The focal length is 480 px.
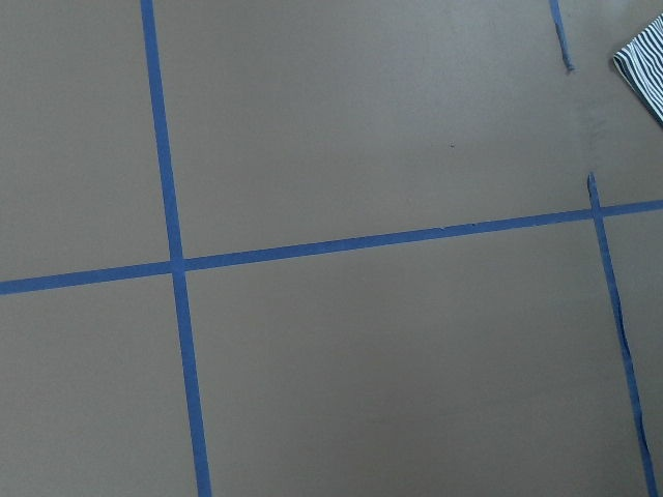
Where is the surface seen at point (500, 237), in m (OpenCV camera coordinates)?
(0.159, -0.013, 0.455)

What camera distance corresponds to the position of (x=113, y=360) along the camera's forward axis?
0.373 metres

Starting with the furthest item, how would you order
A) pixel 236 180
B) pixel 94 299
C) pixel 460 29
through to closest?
pixel 460 29
pixel 236 180
pixel 94 299

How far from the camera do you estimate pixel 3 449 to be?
350mm

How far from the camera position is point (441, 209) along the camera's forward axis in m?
0.446

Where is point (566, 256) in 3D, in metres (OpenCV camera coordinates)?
(0.227, 0.005, 0.467)

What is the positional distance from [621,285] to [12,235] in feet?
1.785

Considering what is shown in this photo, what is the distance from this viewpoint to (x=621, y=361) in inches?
18.34

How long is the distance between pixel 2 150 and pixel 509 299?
446 mm

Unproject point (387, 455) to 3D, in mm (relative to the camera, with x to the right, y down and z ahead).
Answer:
(47, 173, 408)

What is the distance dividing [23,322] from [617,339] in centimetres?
52.4

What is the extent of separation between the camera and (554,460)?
1.441ft

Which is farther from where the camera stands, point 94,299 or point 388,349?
point 388,349

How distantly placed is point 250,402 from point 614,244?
383 mm

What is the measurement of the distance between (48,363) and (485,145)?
41.9 cm

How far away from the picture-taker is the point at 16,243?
14.51 inches

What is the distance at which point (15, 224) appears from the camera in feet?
1.214

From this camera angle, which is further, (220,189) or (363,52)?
(363,52)

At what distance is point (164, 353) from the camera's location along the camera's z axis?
38.1 cm

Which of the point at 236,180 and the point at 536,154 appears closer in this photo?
the point at 236,180

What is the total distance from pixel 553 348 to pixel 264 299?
0.899 feet

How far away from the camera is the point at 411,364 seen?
422 millimetres

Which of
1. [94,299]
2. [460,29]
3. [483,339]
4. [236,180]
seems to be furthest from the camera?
[460,29]
